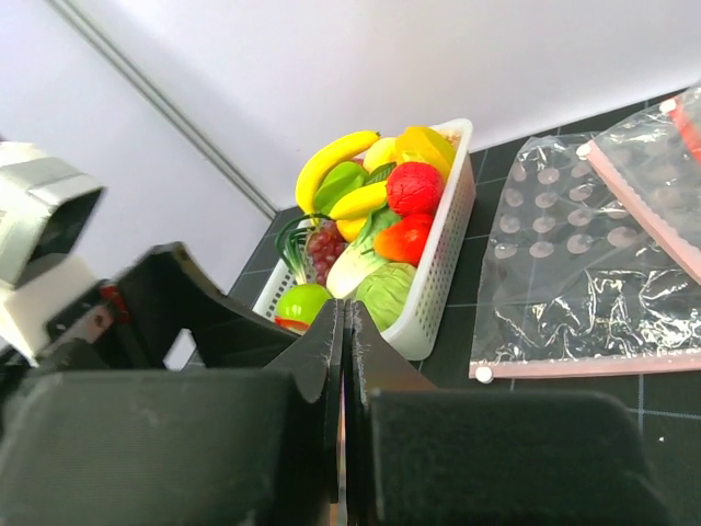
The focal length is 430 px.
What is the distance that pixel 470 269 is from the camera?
1.756ft

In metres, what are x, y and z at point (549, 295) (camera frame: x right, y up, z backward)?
(0.202, -0.033, -0.438)

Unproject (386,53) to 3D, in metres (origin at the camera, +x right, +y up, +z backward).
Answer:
(0.051, 0.316, -0.644)

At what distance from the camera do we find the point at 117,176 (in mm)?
826

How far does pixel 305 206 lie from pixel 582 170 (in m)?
0.375

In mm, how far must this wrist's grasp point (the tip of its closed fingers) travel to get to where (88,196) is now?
116

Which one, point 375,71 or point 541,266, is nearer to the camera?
point 541,266

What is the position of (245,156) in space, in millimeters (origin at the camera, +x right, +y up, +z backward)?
(-237, 238, -957)

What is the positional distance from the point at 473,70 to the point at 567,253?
0.314 meters

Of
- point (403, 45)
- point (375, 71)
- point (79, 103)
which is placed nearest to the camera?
point (403, 45)

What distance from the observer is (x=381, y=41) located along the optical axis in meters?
0.630

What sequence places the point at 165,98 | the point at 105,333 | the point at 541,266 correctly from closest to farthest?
the point at 105,333 < the point at 541,266 < the point at 165,98

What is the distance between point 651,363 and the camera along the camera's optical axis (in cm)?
34.3

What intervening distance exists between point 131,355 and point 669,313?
400 millimetres

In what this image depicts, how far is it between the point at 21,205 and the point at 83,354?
5.7 cm

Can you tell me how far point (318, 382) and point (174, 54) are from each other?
890 mm

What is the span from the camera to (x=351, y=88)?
0.716m

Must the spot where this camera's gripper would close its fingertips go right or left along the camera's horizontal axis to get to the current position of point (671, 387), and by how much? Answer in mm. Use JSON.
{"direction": "right", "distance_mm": 250}

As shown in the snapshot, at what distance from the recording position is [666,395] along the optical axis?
326mm

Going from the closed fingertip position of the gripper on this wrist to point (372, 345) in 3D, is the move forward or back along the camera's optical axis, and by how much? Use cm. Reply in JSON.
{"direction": "back", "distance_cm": 4.6}

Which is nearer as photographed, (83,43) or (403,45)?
(403,45)

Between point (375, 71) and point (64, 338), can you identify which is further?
point (375, 71)

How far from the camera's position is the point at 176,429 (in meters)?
0.032

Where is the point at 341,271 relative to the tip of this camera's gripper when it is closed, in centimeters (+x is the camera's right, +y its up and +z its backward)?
(-1.1, 0.7, -40.5)

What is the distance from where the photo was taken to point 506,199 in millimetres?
541

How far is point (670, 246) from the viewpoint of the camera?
34.9 cm

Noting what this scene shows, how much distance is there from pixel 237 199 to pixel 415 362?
67.7 cm
